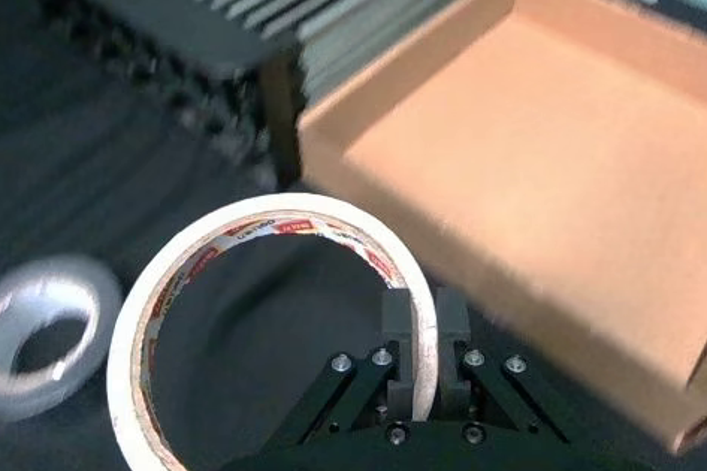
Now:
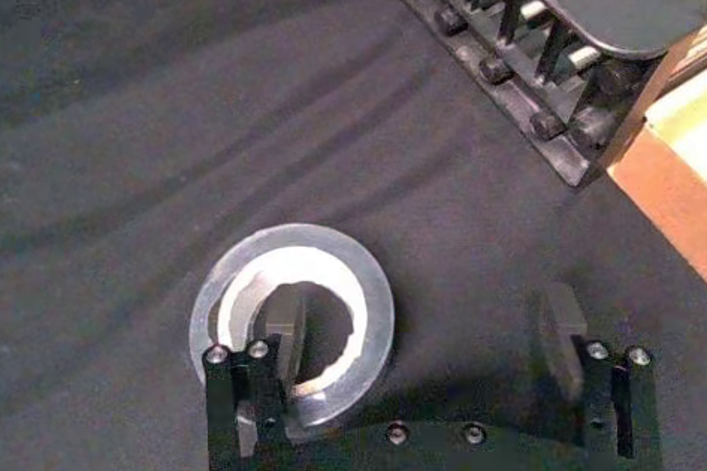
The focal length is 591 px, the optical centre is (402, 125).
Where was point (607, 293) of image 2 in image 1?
[303, 258]
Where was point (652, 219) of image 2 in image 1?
hidden
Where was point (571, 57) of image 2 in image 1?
hidden
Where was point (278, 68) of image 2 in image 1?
[30, 162]
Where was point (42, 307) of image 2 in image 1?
out of view
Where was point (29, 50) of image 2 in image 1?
out of view
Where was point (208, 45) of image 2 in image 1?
out of view
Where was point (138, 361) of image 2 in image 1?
out of view
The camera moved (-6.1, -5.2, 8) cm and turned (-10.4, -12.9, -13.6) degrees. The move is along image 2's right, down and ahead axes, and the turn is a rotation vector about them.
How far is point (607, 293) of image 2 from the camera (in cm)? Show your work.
In image 1: (303, 258)
Lens distortion: small
Corrected for the turn = (303, 258) rotated by (10.4, 12.9, 13.6) degrees = (422, 138)
Shift in x = 422 - 607 = -185 px
Pixels from centre = 422 - 402 = 20 px
Depth = (focal length * move right - pixels from centre * move ahead) / shift = (591 * (-6.1) - 20 * 8) / (-185) = (-3605.1 - 160) / (-185) = -3765.1 / (-185) = 20.4 cm
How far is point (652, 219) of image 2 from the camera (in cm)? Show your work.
In image 1: hidden, so can't triangulate
Depth by eye: about 21.6 cm
